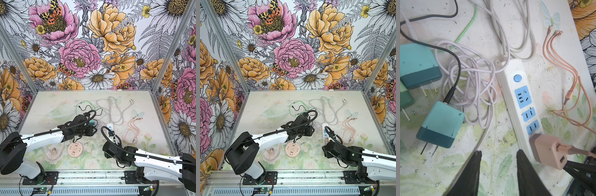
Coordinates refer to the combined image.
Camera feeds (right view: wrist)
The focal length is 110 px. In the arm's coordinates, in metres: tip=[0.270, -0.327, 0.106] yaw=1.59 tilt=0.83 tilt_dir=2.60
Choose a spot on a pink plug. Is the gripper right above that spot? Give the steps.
Pink plug: pixel (547, 149)
Going straight down, the gripper lands at: (468, 141)
Gap right in the picture: about 0.103 m
Gap up in the picture: about -0.012 m
Picture right, in the arm's axes = (cos(yaw), sin(yaw)) = (cos(1.59), sin(1.59)) = (-0.019, 1.000)
Picture up, in the arm's axes = (-sin(yaw), cos(yaw)) = (-1.000, -0.019)
Move = gap right * picture right + gap up * picture up = 0.103 * (-0.019, 1.000) + (-0.012) * (-1.000, -0.019) = (0.010, 0.103) m
New position = tip + move = (0.270, -0.327) + (0.010, 0.103) = (0.280, -0.224) m
Length of the move = sqrt(0.010^2 + 0.103^2) = 0.103 m
Lined up (within 0.02 m)? 0.103 >= 0.02, so no
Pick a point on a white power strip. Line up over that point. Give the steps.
White power strip: pixel (519, 95)
Going straight down, the gripper lands at: (468, 141)
Gap right in the picture: about 0.082 m
Gap up in the picture: about 0.071 m
Picture right, in the arm's axes = (cos(yaw), sin(yaw)) = (cos(1.59), sin(1.59)) = (-0.019, 1.000)
Picture up, in the arm's axes = (-sin(yaw), cos(yaw)) = (-1.000, -0.019)
Move = gap right * picture right + gap up * picture up = 0.082 * (-0.019, 1.000) + 0.071 * (-1.000, -0.019) = (-0.073, 0.081) m
New position = tip + move = (0.270, -0.327) + (-0.073, 0.081) = (0.197, -0.246) m
Length of the move = sqrt((-0.073)^2 + 0.081^2) = 0.109 m
Already lined up (within 0.02 m)? 0.109 >= 0.02, so no
